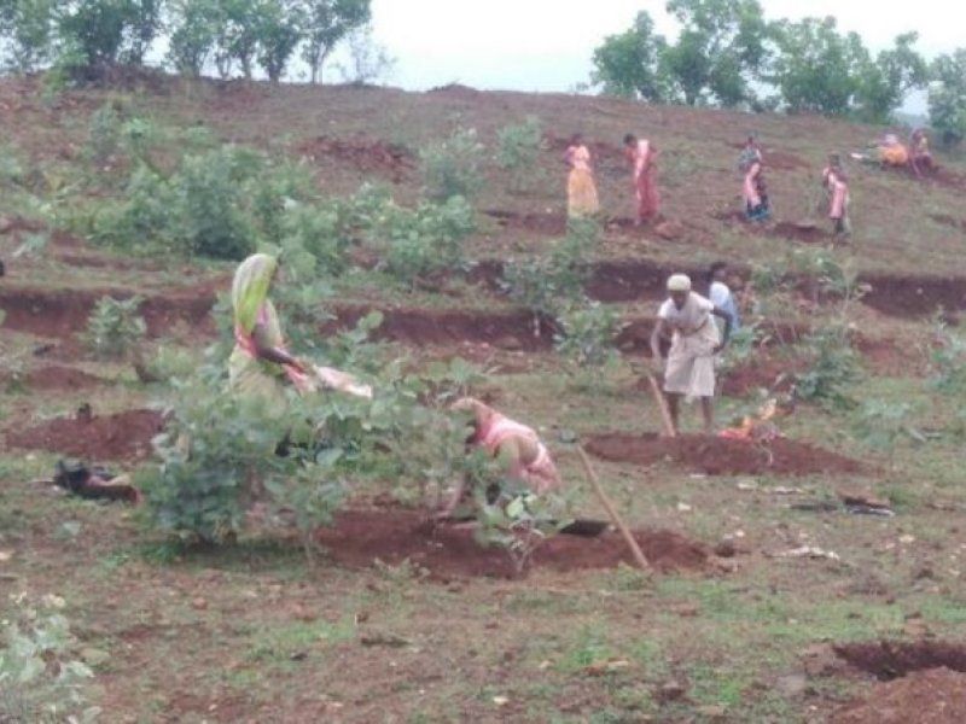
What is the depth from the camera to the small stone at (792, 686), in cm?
686.3
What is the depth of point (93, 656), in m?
6.88
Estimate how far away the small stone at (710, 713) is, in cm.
657.8
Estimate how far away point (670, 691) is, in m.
6.67
